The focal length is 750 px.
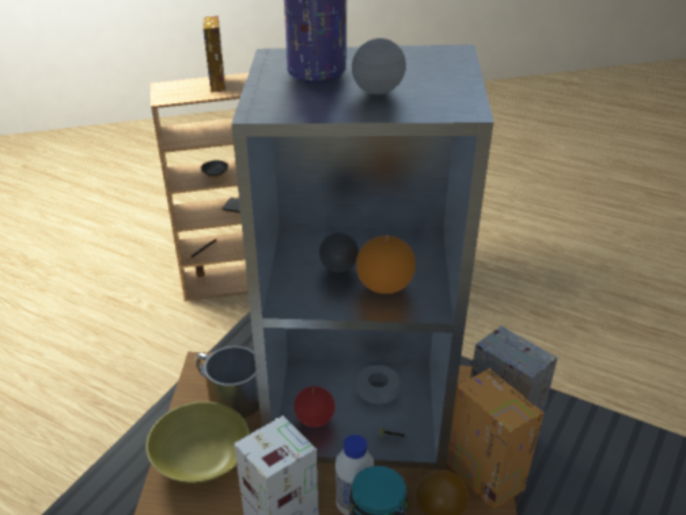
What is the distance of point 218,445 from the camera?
3.630ft

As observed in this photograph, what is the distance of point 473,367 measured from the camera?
1083mm

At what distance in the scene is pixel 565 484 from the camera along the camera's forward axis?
106.7 centimetres

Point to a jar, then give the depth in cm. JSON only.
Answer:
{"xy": [378, 511], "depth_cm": 90.0}

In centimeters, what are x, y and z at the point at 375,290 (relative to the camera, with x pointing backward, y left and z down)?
(-94.7, -4.0, 4.1)

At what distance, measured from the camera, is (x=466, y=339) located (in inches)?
89.81

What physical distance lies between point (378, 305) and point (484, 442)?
23.3 centimetres

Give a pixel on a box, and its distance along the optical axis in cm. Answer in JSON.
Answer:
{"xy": [279, 489], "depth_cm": 86.4}

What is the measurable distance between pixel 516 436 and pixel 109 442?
1.323 metres

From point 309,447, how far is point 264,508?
3.77 inches

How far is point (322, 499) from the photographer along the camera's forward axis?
40.76 inches

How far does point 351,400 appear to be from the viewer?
117.1 centimetres

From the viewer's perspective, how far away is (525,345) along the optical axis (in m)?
1.057

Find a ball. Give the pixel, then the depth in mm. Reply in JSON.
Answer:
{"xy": [378, 65], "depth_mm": 786}

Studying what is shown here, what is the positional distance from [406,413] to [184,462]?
1.133ft

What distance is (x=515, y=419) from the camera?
0.951m

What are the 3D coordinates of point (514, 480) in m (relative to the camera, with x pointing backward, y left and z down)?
(-1.017, -0.229, 0.299)
